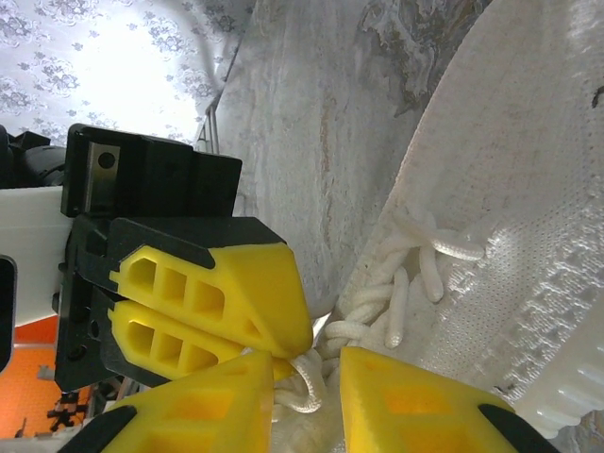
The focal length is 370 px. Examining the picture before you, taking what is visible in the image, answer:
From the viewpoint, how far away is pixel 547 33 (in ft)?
0.342

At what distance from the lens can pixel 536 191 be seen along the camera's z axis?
0.324 ft

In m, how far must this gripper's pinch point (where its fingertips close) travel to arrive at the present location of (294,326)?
0.020

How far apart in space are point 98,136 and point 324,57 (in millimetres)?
209

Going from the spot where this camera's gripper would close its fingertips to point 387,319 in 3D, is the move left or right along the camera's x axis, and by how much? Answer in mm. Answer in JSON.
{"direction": "right", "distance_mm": 25}

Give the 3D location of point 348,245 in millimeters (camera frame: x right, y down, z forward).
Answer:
(27, 11, 220)

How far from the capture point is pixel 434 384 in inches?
2.76

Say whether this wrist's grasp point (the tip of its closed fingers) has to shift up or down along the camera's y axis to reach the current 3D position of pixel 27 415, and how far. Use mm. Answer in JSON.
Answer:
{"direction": "down", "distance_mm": 1275}

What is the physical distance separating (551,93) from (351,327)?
0.089 m

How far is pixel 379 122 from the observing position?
21.3cm

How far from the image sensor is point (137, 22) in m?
0.532

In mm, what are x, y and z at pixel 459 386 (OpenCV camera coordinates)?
(30, 30, 69)

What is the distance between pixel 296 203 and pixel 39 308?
0.183 m

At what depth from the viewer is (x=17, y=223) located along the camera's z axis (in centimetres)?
13.1

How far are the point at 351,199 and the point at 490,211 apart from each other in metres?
0.118

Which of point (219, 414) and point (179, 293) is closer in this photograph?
point (219, 414)

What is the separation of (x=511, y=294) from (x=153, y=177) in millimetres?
130

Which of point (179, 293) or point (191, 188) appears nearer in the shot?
point (179, 293)

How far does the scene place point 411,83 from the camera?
194 millimetres

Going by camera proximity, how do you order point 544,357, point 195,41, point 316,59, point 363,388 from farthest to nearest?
point 195,41
point 316,59
point 544,357
point 363,388

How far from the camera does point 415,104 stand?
0.619 feet

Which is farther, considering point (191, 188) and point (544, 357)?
point (191, 188)

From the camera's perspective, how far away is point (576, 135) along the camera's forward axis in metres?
0.093

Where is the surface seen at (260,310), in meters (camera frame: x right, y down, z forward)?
(-0.012, 0.024, 0.105)

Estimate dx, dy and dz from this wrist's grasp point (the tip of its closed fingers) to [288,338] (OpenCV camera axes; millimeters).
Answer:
(-5, -3, 14)

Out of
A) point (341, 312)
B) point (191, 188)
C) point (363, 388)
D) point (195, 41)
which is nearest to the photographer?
point (363, 388)

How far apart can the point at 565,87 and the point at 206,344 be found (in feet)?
0.411
